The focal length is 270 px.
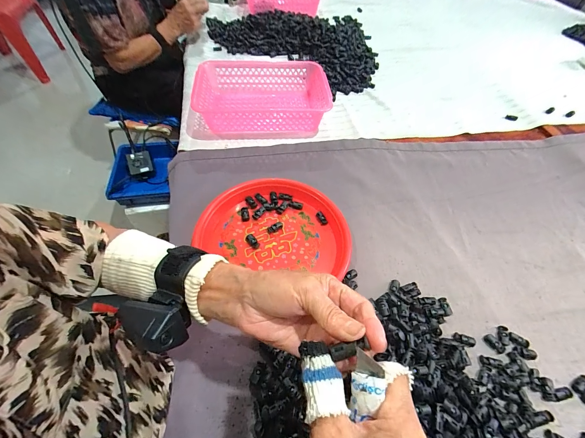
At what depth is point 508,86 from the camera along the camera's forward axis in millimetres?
829

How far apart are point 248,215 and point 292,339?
1.006ft

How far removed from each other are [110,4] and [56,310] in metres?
0.88

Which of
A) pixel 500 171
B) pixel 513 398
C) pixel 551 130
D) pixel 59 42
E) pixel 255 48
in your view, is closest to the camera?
pixel 513 398

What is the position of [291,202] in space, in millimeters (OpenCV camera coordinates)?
(-1, -32, 527)

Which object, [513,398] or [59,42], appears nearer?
[513,398]

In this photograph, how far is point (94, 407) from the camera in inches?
10.63

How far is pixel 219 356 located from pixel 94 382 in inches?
5.53

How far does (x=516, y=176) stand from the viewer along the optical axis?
614mm

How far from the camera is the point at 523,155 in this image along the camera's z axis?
657 millimetres

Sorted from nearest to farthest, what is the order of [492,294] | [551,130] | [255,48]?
[492,294] < [551,130] < [255,48]

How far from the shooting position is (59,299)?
25.0 cm

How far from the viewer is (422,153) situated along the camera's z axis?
25.51 inches

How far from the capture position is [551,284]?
46.7 centimetres

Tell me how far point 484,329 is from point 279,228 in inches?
14.14

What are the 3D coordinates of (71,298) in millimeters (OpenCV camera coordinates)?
(-211, 76, 261)

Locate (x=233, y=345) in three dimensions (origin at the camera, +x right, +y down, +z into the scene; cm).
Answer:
(-8.3, 17.8, 38.3)

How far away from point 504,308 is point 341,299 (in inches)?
14.85

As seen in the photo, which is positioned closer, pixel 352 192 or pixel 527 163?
pixel 352 192

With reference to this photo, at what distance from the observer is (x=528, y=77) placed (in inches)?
34.02

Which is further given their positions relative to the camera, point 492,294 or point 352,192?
point 352,192

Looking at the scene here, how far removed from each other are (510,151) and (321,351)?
742 mm

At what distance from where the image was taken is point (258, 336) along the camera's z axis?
0.22 m
